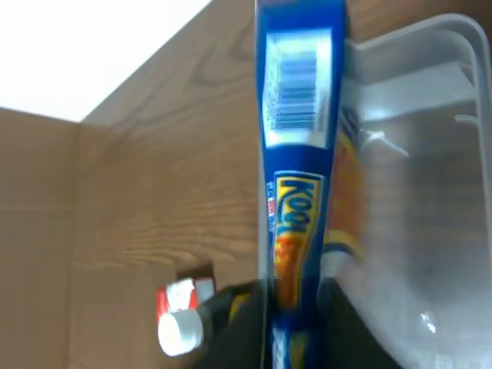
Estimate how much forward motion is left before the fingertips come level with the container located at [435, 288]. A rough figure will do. About 11 centimetres along the axis.
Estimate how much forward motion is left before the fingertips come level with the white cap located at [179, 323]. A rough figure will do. About 11 centimetres along the axis.
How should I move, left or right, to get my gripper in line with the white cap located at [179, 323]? Left, as far as I can tell.
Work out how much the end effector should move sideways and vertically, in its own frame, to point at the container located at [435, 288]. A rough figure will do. Move 10 centimetres right and 9 centimetres down.
